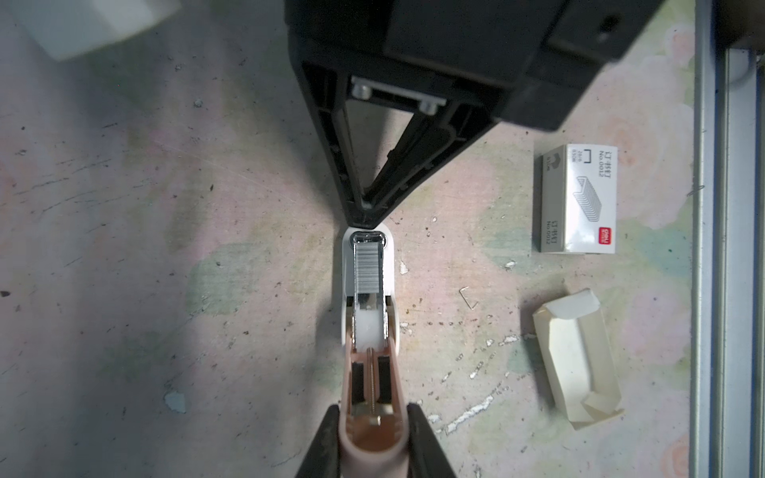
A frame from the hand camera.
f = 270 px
- Suppose the pink-and-white stapler at 369,315 is centered in the frame; which way should the camera turn to center the red-marked sleeve at 580,198 instead, right or left?
= right
- With a horizontal ruler's zero at the left edge of the photo, which has the larger reading, the red-marked sleeve at 580,198 or the pink-and-white stapler at 369,315?
= the red-marked sleeve
- Scanning this photo from top to bottom, which of the pink-and-white stapler at 369,315 or the red-marked sleeve at 580,198 do you reach last?
= the pink-and-white stapler
